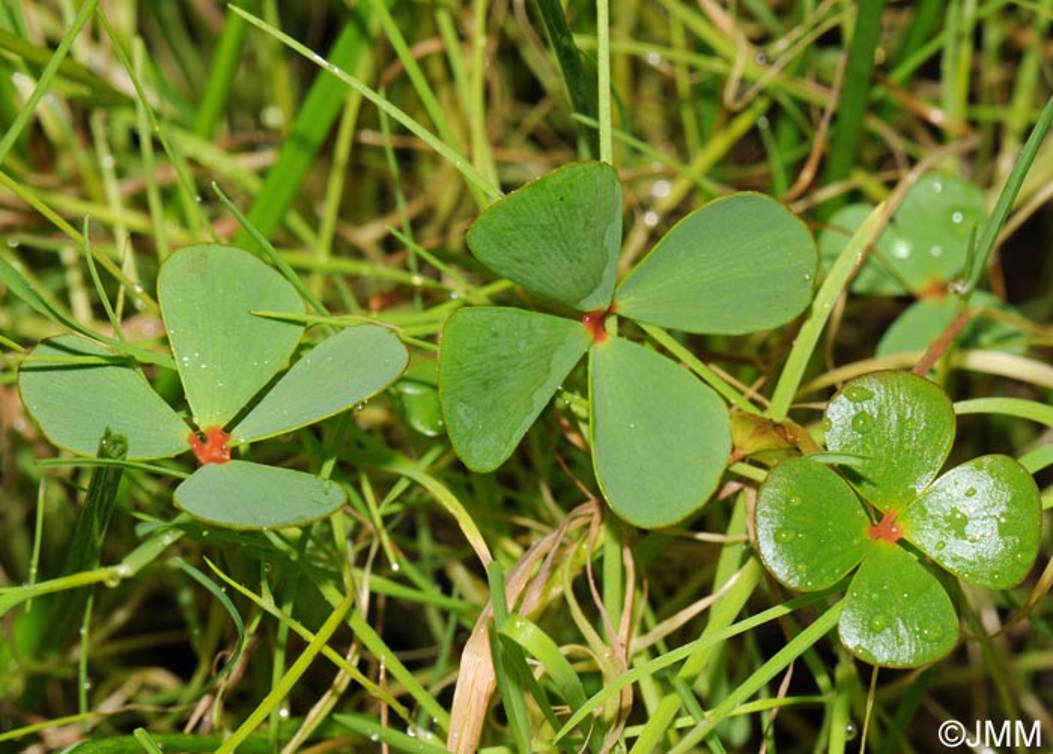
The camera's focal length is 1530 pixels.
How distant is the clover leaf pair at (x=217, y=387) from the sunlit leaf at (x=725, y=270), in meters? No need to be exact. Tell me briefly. Roughly 0.04 metres in a straight line.
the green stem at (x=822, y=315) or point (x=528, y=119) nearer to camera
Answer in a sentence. The nearer one is the green stem at (x=822, y=315).
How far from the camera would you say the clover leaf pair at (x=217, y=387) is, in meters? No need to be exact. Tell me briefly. 0.11 metres.
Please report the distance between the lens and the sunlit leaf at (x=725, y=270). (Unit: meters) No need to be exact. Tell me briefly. Somewhere near 0.11 metres.
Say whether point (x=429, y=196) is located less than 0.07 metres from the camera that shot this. no
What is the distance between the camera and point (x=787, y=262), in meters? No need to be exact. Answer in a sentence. I'd say 0.11 metres.
